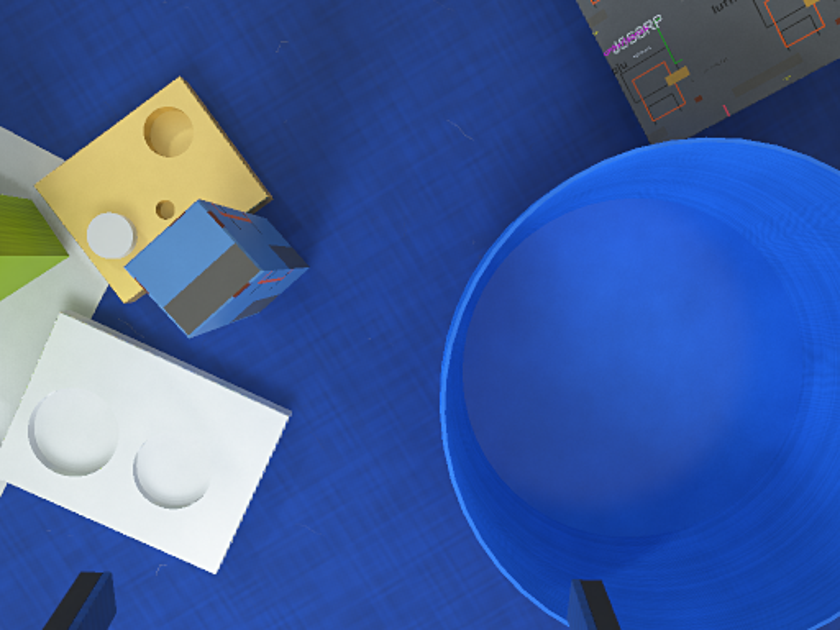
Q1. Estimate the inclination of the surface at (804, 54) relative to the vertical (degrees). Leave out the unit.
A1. 65

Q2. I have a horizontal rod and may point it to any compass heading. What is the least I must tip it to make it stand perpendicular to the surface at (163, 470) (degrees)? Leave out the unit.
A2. 90

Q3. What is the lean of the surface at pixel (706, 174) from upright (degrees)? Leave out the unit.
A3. 10

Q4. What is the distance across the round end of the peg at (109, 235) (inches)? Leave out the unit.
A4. 1

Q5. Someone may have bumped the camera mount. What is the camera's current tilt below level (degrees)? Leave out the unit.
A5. 85

